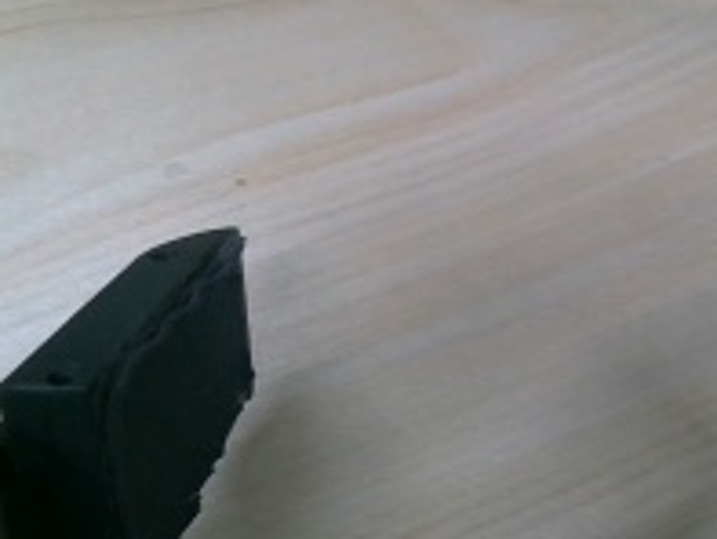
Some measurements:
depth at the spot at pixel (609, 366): 12 centimeters
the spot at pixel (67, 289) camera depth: 13 centimeters
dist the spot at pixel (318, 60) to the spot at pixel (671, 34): 7 centimeters
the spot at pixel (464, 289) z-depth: 12 centimeters
